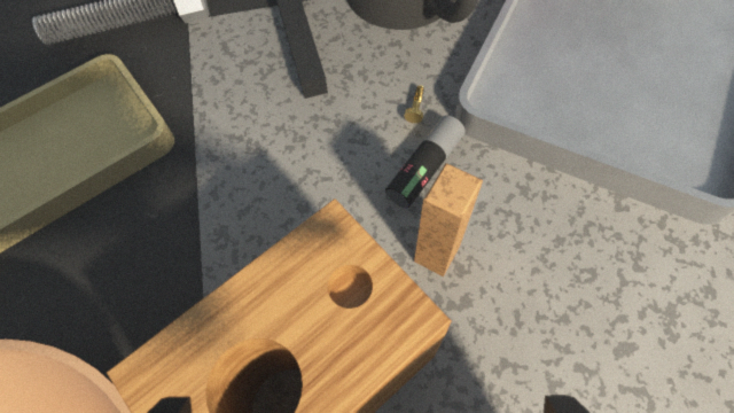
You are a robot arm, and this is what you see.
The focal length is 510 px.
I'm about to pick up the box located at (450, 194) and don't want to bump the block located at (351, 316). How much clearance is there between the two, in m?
0.02
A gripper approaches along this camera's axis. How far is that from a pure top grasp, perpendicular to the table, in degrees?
27
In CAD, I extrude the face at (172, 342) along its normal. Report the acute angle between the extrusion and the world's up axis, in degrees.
0
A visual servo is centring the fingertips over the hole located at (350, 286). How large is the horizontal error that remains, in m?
0.04
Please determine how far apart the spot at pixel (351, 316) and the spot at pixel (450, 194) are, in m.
0.05
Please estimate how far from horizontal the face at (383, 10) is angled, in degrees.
90
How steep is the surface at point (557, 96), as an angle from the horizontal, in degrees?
0
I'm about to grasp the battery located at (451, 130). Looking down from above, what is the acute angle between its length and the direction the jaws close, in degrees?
54
